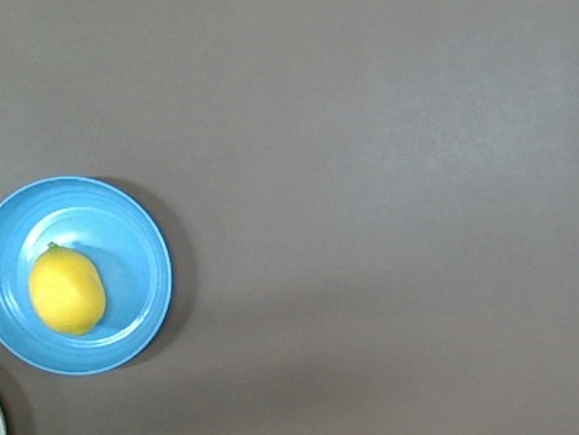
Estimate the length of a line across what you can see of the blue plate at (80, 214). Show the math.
True size ≈ 19.8 cm
Edges: (72, 176), (72, 374)
Size in pixels = 374 − 176 = 198 px
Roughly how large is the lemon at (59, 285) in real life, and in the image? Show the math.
True size ≈ 7.7 cm
Edges: (35, 263), (98, 320)
Size in pixels = √((98 − 35)² + (320 − 263)²) = 85 px
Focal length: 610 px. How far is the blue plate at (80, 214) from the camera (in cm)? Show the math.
Depth = focal length × true size ÷ size in pixels = 610 × 19.8 ÷ 198 = 61.0 cm
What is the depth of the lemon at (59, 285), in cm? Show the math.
Depth = focal length × true size ÷ size in pixels = 610 × 7.7 ÷ 85 = 55.3 cm
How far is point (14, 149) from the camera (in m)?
0.612
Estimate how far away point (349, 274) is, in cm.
62.2
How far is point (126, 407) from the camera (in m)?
0.634
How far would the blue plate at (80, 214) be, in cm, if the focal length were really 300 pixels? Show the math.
Depth = focal length × true size ÷ size in pixels = 300 × 19.8 ÷ 198 = 30.0 cm
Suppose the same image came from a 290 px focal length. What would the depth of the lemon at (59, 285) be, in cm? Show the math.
Depth = focal length × true size ÷ size in pixels = 290 × 7.7 ÷ 85 = 26.3 cm
